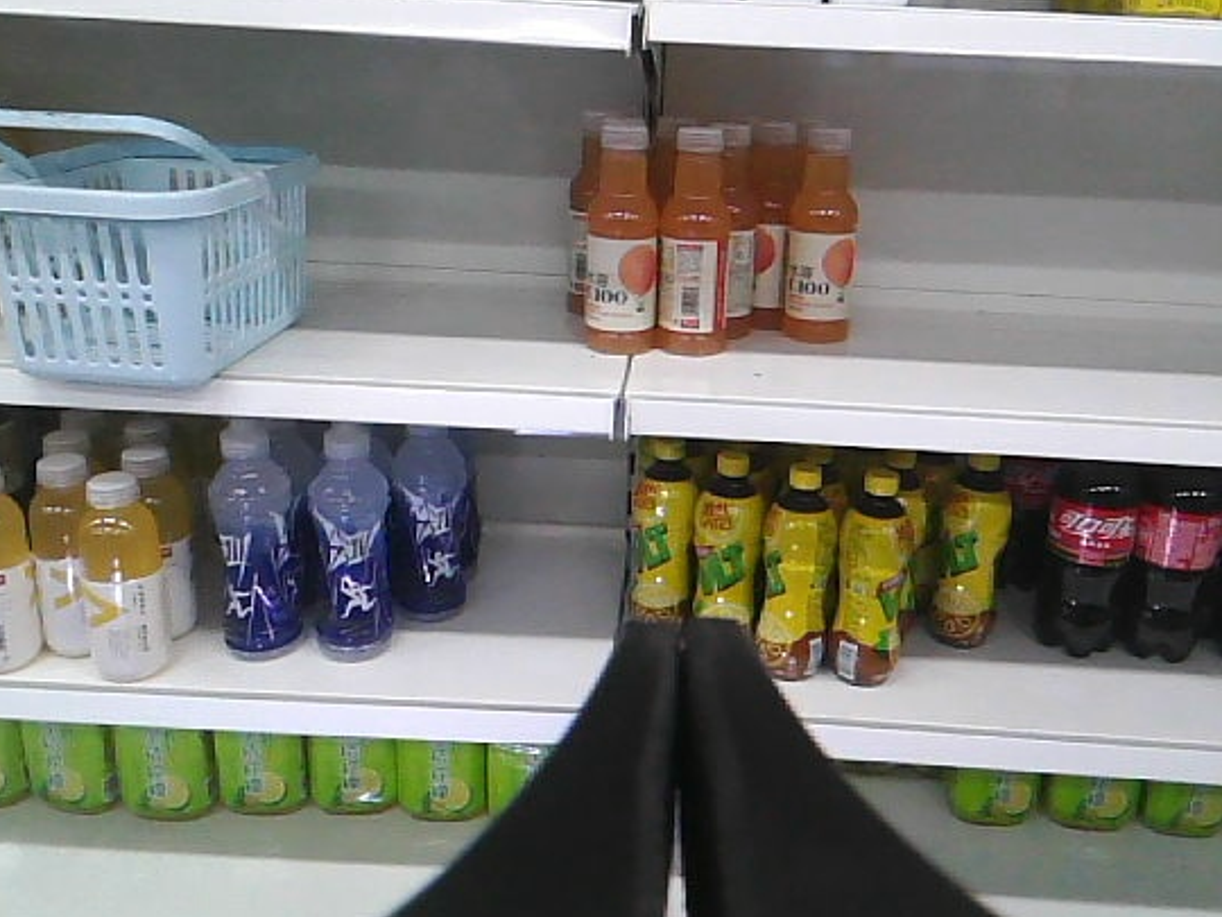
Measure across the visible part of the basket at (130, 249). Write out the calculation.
Actual size ~ 20.0 cm
Endpoints: (122, 386), (138, 117)
Size in the image = sqrt((138 - 122)**2 + (386 - 117)**2) = 269 px
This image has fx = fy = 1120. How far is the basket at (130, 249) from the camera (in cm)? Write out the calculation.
Distance from the camera = focal length * actual size / size in the image = 1120 * 20.0 / 269 = 83.3 cm
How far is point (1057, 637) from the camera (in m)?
1.11
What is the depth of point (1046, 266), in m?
1.19
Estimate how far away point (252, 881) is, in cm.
112.7
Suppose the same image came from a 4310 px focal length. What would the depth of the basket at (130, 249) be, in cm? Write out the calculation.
Distance from the camera = focal length * actual size / size in the image = 4310 * 20.0 / 269 = 320.4 cm
